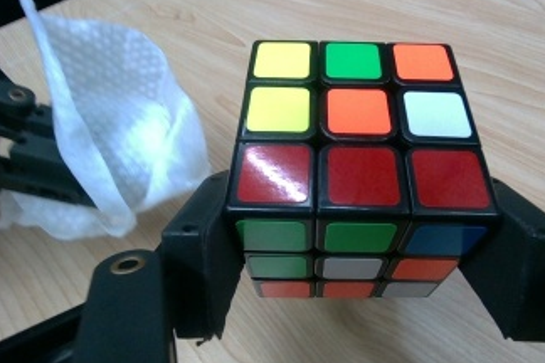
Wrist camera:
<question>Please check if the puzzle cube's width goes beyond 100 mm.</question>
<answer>No</answer>
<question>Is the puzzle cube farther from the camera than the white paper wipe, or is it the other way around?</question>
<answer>Of the puzzle cube and the white paper wipe, the more distant from the viewpoint is the white paper wipe.</answer>
